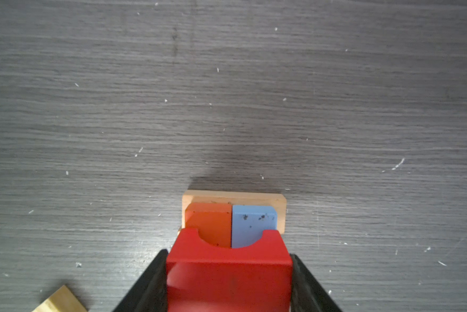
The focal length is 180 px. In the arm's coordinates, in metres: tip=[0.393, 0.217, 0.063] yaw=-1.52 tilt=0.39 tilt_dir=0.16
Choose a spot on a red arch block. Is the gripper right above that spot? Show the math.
Red arch block: pixel (229, 278)
Spot straight below the gripper: (235, 262)
Gap right in the picture: about -0.002 m
Gap up in the picture: about 0.004 m
Picture right, in the arm's axes = (cos(yaw), sin(yaw)) = (cos(-1.52), sin(-1.52)) = (0.051, -0.999)
Picture up, in the arm's axes = (-sin(yaw), cos(yaw)) = (0.999, 0.051)
Move = gap right * picture right + gap up * picture up = -0.002 * (0.051, -0.999) + 0.004 * (0.999, 0.051) = (0.004, 0.002) m
Target = tip + move = (0.393, 0.217) + (0.004, 0.002) = (0.397, 0.219) m
Length of the move = sqrt(0.004^2 + 0.002^2) = 0.004 m
Lined up (within 0.02 m)? 0.004 < 0.02, so yes
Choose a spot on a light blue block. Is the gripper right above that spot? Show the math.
Light blue block: pixel (252, 220)
Spot straight below the gripper: (235, 262)
Gap right in the picture: about 0.010 m
Gap up in the picture: about 0.015 m
Picture right, in the arm's axes = (cos(yaw), sin(yaw)) = (cos(-1.52), sin(-1.52)) = (0.051, -0.999)
Picture up, in the arm's axes = (-sin(yaw), cos(yaw)) = (0.999, 0.051)
Move = gap right * picture right + gap up * picture up = 0.010 * (0.051, -0.999) + 0.015 * (0.999, 0.051) = (0.015, -0.009) m
Target = tip + move = (0.393, 0.217) + (0.015, -0.009) = (0.408, 0.208) m
Length of the move = sqrt(0.015^2 + (-0.009)^2) = 0.017 m
Lined up (within 0.02 m)? 0.017 < 0.02, so yes
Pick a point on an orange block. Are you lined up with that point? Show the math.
Orange block: pixel (210, 220)
Spot straight below the gripper: (235, 262)
Gap right in the picture: about -0.016 m
Gap up in the picture: about 0.015 m
Picture right, in the arm's axes = (cos(yaw), sin(yaw)) = (cos(-1.52), sin(-1.52)) = (0.051, -0.999)
Picture up, in the arm's axes = (-sin(yaw), cos(yaw)) = (0.999, 0.051)
Move = gap right * picture right + gap up * picture up = -0.016 * (0.051, -0.999) + 0.015 * (0.999, 0.051) = (0.014, 0.017) m
Target = tip + move = (0.393, 0.217) + (0.014, 0.017) = (0.407, 0.234) m
Length of the move = sqrt(0.014^2 + 0.017^2) = 0.022 m
Lined up (within 0.02 m)? 0.022 >= 0.02, so no
